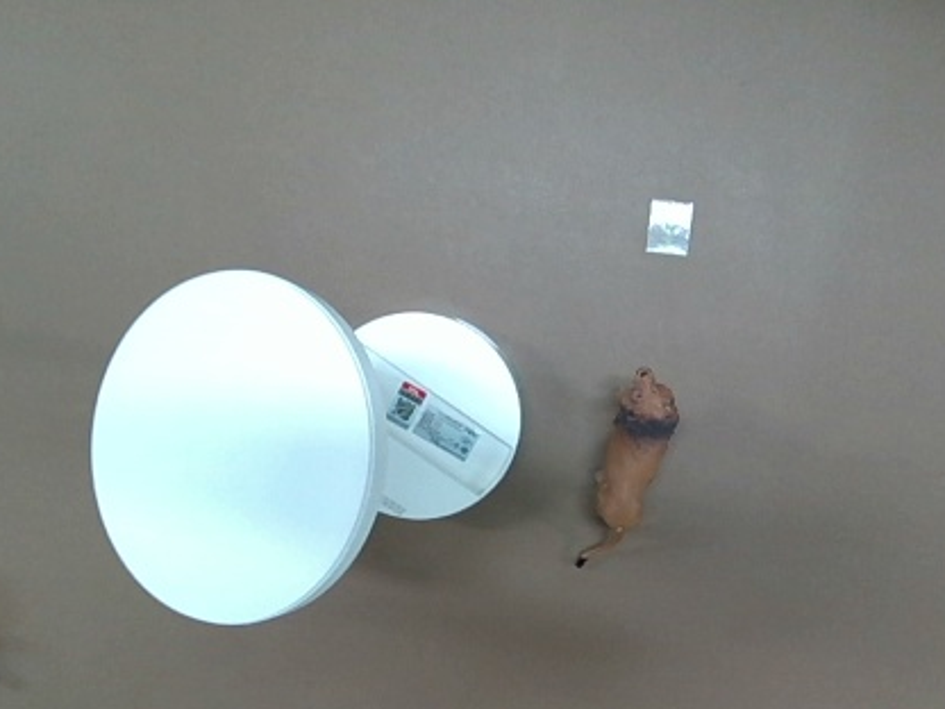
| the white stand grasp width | 101 mm. |
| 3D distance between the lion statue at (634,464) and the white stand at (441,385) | 115 mm. |
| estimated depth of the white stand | 489 mm. |
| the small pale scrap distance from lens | 506 mm. |
